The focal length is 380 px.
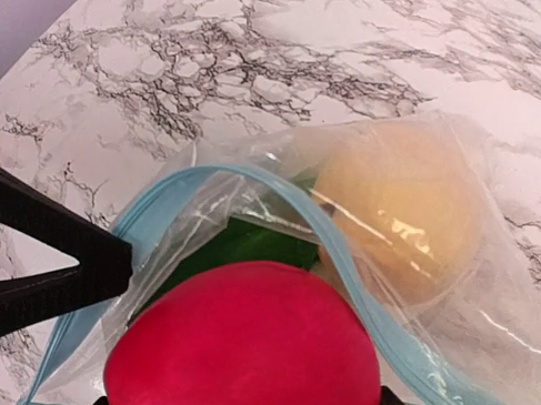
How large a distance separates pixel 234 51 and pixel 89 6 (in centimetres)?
28.1

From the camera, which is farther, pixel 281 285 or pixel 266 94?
pixel 266 94

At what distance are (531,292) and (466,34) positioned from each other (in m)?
0.247

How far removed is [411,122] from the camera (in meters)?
0.283

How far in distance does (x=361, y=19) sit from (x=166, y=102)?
0.208 meters

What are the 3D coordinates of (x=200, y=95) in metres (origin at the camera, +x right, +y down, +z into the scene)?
(-0.062, -0.096, 0.332)

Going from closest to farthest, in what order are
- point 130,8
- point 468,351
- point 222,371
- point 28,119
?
point 222,371, point 468,351, point 28,119, point 130,8

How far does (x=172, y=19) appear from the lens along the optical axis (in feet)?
1.295

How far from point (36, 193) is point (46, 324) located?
0.227m

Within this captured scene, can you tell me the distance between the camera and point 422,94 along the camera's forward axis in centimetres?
29.6

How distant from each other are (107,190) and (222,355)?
268 mm

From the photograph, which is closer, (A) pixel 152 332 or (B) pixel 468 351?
(A) pixel 152 332

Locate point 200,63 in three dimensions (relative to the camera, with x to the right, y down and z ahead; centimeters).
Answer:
(-6.6, -13.5, 35.1)

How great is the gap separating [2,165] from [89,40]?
18.9 centimetres

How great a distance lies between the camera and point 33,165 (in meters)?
0.335

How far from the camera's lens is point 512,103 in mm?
280

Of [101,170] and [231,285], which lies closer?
[231,285]

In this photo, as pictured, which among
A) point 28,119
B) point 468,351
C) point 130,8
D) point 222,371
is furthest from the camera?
point 130,8

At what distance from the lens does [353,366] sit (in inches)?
3.07

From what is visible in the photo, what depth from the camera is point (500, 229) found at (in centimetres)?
23.8

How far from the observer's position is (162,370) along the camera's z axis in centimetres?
7.1

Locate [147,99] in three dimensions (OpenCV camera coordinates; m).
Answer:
(-0.116, -0.099, 0.343)

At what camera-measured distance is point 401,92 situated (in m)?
0.300
